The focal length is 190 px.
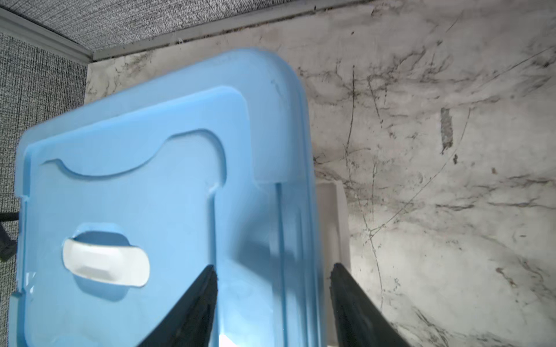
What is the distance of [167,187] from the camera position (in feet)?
0.411

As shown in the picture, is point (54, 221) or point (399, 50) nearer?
point (54, 221)

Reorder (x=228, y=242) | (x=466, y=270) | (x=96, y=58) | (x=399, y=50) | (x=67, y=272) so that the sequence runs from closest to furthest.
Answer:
(x=228, y=242), (x=67, y=272), (x=466, y=270), (x=399, y=50), (x=96, y=58)

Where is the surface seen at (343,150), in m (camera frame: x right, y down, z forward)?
(0.094, -0.019, 0.250)

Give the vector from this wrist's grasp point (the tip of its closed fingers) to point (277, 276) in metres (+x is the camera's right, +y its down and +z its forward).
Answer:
(0.004, -0.004, -0.006)

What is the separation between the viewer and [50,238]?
0.576 ft

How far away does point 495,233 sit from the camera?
0.187 metres

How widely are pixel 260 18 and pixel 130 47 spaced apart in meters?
0.382

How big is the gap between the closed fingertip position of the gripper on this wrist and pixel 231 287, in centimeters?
2.5

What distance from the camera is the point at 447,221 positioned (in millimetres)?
203

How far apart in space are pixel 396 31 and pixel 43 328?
1.501 feet

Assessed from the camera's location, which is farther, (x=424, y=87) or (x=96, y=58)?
(x=96, y=58)

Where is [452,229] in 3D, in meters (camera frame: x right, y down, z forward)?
(0.189, 0.062, 0.201)

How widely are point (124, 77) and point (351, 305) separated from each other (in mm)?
609

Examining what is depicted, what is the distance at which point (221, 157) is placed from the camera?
0.359ft

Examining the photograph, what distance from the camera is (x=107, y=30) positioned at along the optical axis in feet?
1.548

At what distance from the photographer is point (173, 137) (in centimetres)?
12.4

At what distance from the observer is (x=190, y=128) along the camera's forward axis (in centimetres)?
11.9

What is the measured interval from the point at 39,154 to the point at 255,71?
0.243m

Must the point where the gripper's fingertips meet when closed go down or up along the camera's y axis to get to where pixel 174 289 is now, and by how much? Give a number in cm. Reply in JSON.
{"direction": "down", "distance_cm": 2.2}

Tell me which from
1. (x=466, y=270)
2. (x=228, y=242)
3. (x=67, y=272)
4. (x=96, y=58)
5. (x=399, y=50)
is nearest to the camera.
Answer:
(x=228, y=242)

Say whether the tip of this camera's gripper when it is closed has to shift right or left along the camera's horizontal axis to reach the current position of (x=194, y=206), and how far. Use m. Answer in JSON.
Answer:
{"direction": "left", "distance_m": 0.044}

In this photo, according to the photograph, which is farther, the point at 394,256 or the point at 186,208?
the point at 394,256

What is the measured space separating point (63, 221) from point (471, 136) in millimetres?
392

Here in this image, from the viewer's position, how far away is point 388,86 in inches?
9.11

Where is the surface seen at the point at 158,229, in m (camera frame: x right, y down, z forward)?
(-0.073, 0.039, 0.128)

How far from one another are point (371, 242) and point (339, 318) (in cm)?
17.7
